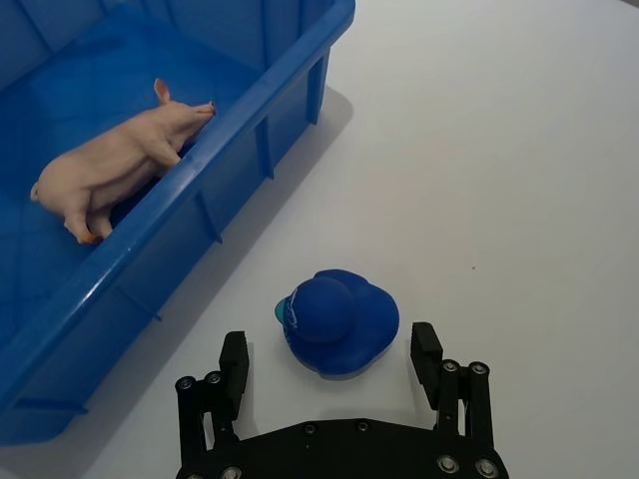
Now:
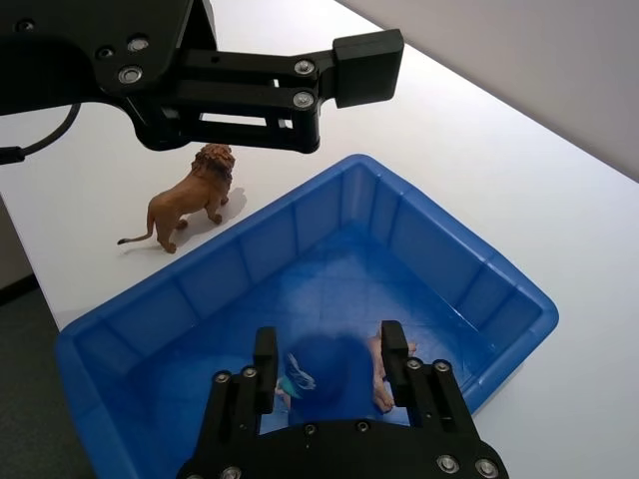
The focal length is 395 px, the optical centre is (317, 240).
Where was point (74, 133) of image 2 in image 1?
out of view
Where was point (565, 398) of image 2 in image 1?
[397, 135]
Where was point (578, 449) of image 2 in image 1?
[414, 177]
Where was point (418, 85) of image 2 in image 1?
out of view
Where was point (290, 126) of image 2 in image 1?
moved
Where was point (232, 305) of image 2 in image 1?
out of view
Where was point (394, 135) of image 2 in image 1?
out of view
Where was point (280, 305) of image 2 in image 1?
[34, 114]
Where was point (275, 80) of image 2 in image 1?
moved
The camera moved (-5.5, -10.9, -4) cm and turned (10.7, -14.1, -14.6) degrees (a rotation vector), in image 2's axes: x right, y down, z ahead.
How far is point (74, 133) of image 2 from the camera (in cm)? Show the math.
Match in image 1: out of view, so can't triangulate
Estimated depth ≈ 43.1 cm
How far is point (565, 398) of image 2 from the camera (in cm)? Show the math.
Match in image 1: (397, 135)
Lens distortion: small
With the camera's turn undone = (397, 135) rotated by (-10.7, 14.1, 14.6) degrees = (518, 242)
Disparity in y = 242 - 398 = -156 px
Pixels from centre = 242 - 240 = 2 px
Depth = (focal length * move down - pixels from centre * move ahead) / disparity = (395 * (-10.9) - 2 * (-4)) / (-156) = (-4305.5 - (-8)) / (-156) = -4297.5 / (-156) = 27.5 cm
